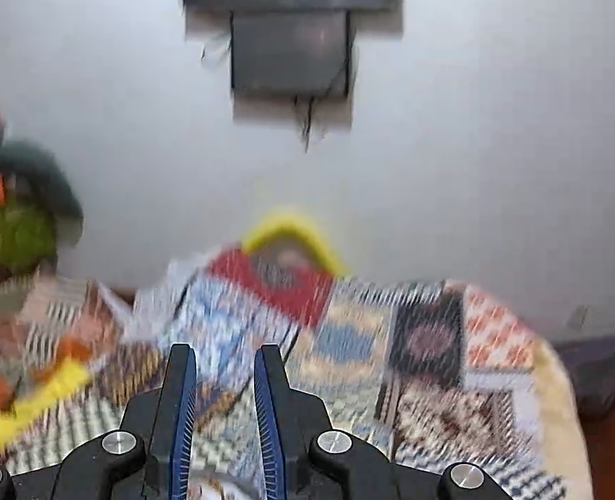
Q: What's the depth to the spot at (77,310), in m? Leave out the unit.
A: 1.035
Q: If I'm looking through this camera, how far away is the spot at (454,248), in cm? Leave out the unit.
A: 154.2
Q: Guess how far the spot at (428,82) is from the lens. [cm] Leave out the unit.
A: 135.9
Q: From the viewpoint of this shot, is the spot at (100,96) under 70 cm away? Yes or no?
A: No.
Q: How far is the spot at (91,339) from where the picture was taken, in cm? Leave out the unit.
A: 98.0
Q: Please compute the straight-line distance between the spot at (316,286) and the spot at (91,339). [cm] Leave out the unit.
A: 57.6
